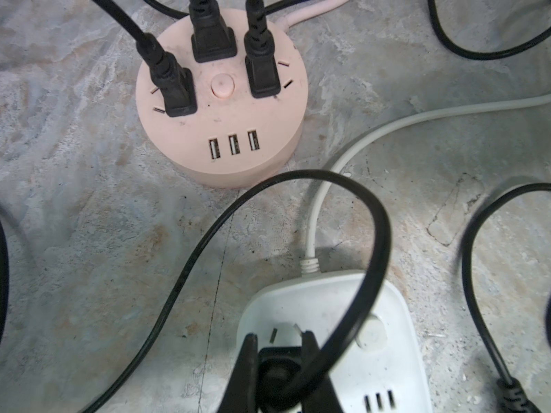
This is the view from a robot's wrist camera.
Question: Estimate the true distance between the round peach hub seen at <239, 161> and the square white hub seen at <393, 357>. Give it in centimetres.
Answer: About 13.2 centimetres.

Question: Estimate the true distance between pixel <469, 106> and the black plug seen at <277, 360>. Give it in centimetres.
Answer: About 21.5 centimetres.

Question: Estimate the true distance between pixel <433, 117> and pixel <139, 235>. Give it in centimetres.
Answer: About 23.0 centimetres.

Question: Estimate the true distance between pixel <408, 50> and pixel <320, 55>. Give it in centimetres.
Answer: About 7.3 centimetres.

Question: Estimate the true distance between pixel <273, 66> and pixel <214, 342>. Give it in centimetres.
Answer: About 16.4 centimetres.

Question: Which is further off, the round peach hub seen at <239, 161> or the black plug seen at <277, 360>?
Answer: The round peach hub.

